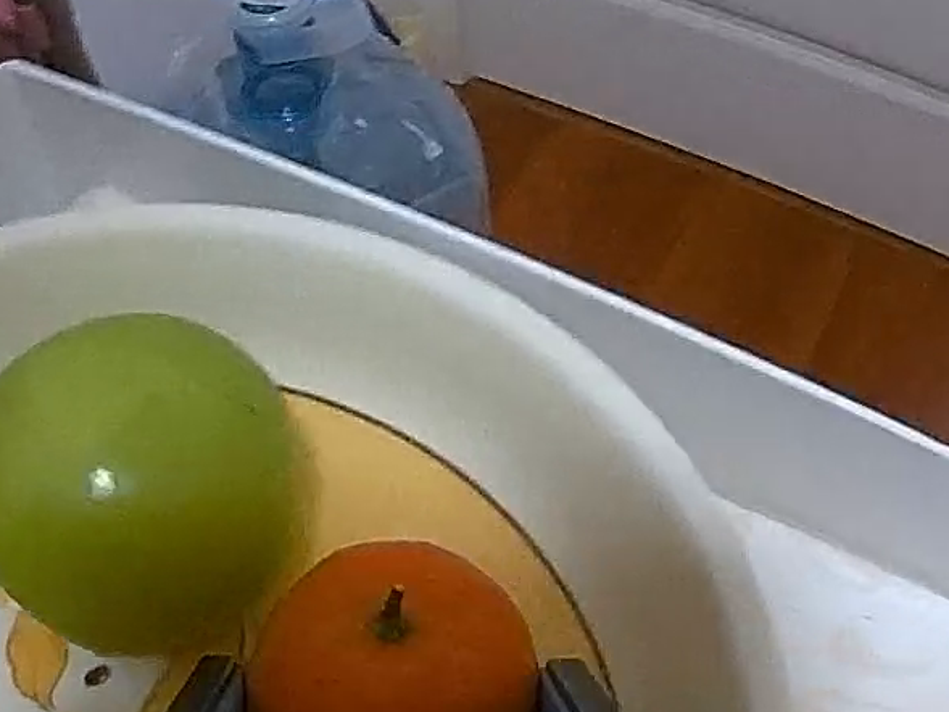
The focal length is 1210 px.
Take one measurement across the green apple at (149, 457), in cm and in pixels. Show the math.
True span ≈ 4.9 cm
Opposite edges: (29, 609), (238, 348)
Span in the image = √((238 - 29)² + (609 - 348)²) = 334 px
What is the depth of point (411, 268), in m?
0.20
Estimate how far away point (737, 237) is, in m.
1.25
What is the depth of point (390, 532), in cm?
20.6
